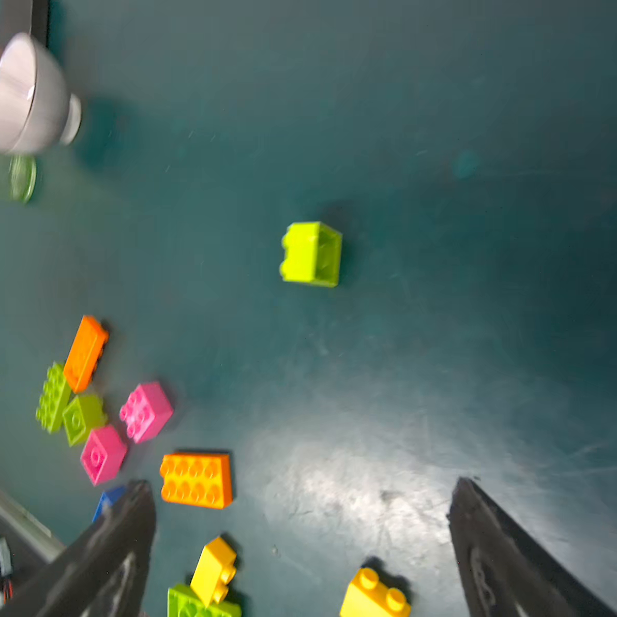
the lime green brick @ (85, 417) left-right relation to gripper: Left.
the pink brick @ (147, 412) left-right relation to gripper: Left.
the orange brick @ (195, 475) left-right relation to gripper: Left.
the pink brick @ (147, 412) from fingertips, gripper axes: Left: 5 inches, down: 4 inches, forward: 6 inches.
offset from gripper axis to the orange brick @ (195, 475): Left: 3 inches, down: 5 inches.
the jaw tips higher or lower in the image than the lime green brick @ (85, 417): Lower.
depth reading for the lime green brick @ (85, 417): 13 inches.
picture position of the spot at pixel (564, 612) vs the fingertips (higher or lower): Lower.
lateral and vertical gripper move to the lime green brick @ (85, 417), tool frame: Left: 8 inches, down: 6 inches.
